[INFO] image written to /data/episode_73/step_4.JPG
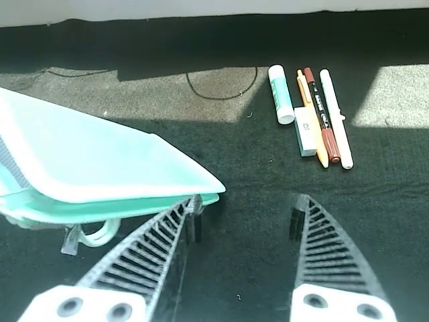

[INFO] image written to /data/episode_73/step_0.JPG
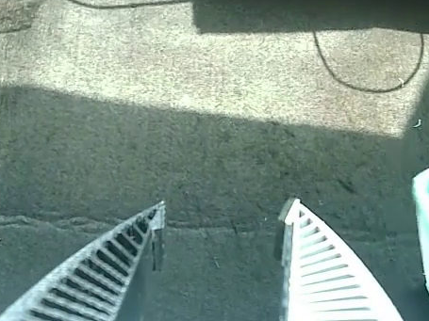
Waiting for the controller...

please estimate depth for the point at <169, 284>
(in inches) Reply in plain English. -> Looking through the camera, the point at <169, 284> is about 12.2 in away.
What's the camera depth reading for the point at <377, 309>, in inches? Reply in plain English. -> The z-distance from the camera to the point at <377, 309> is 3.5 in.
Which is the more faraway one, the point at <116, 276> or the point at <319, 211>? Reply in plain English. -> Between the point at <116, 276> and the point at <319, 211>, the greater distance from the camera belongs to the point at <319, 211>.
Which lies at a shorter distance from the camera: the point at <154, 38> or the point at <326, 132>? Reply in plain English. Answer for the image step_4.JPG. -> In the comparison between the point at <154, 38> and the point at <326, 132>, the closer to the camera is the point at <326, 132>.
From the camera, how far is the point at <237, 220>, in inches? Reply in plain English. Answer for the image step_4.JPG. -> The point at <237, 220> has a depth from the camera of 12.9 in.
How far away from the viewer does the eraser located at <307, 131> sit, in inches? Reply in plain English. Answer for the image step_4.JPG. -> From where the picture was taken, the eraser located at <307, 131> is about 13.7 in away.
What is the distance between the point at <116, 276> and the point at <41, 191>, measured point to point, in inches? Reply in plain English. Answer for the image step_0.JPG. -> As the crow flies, the point at <116, 276> to the point at <41, 191> is 9.1 in.
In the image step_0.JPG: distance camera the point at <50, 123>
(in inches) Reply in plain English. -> As far as I can tell, the point at <50, 123> is 12.3 in from the camera.
